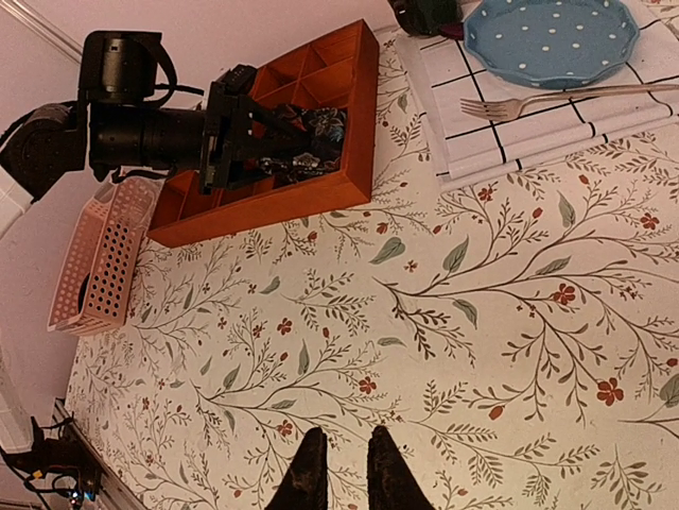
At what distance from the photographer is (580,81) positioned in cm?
25.0

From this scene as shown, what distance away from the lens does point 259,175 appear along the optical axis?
0.34 m

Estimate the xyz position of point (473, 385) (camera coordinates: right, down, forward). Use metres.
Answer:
(0.092, 0.092, 0.230)

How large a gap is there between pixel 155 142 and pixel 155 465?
0.38 m

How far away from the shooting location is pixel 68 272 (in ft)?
1.96

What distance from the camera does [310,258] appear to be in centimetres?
35.6

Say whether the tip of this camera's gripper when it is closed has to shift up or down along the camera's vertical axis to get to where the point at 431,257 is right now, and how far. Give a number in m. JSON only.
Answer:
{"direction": "up", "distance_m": 0.048}

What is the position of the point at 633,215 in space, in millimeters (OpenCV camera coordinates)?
(218, -28, 208)

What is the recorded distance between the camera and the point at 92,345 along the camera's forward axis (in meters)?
0.56

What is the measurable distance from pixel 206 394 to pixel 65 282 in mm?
481

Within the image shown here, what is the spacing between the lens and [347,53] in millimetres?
451

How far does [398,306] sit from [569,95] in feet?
0.82

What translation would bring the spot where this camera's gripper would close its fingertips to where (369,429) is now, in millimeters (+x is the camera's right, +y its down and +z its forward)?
(20, 83, 161)

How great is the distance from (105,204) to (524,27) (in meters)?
0.80

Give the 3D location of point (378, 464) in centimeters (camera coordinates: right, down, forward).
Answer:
(0.8, 4.7, 7.1)

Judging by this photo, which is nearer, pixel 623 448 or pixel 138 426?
pixel 623 448

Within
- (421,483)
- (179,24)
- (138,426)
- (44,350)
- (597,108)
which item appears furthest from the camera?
(44,350)

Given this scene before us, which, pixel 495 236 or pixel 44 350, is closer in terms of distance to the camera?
pixel 495 236

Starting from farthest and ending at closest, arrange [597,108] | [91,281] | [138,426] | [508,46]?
[91,281] > [138,426] > [508,46] > [597,108]

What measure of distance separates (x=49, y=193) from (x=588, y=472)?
3.093 ft

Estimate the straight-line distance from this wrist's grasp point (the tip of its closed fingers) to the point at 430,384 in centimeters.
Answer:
17.2

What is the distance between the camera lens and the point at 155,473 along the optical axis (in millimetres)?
352

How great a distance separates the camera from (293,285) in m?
0.35

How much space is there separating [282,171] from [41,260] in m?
0.65

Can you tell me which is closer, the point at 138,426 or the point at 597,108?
the point at 597,108

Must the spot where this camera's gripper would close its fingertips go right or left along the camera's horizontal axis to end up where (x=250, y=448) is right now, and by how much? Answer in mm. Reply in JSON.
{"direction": "left", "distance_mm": 86}

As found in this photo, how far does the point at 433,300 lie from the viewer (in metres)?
0.27
